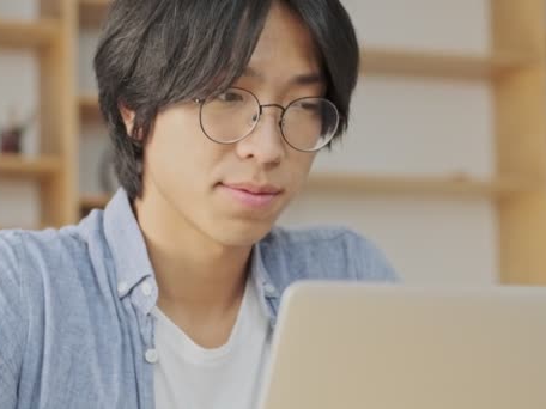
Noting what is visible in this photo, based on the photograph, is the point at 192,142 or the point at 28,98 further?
the point at 28,98

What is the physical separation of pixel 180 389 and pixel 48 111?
4.34 meters

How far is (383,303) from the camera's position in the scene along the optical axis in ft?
5.21

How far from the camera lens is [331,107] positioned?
252 centimetres

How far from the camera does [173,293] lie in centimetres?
254

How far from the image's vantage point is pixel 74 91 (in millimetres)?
6321

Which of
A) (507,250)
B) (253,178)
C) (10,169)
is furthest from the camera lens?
(507,250)

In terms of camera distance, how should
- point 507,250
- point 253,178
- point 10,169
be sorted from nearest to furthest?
1. point 253,178
2. point 10,169
3. point 507,250

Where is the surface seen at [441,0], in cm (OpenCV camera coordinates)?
(63, -76, 761)

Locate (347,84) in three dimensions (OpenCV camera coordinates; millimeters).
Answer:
(94, -151, 2543)

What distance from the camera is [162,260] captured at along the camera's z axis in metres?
2.54

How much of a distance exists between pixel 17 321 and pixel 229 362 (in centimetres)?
35

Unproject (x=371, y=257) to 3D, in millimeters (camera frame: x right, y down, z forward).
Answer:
(140, 76, 2889)

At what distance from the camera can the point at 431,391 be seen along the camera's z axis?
5.40 feet

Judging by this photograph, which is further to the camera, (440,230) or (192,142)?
(440,230)

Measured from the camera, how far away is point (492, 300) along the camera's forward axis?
1645 millimetres

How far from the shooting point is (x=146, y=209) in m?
2.59

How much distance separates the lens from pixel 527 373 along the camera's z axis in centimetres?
169

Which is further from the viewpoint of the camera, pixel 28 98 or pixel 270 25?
pixel 28 98

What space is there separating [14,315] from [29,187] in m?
4.49

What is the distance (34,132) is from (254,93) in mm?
4443

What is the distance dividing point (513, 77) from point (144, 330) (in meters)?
5.23

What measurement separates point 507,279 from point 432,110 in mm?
694
